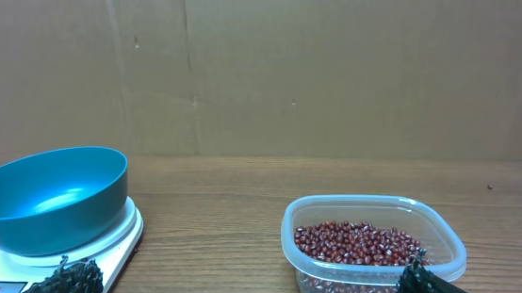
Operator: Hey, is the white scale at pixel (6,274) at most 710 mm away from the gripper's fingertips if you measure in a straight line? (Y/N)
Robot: Y.
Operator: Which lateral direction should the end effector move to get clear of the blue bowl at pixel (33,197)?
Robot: right
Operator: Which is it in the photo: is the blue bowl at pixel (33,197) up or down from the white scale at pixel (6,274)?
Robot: up
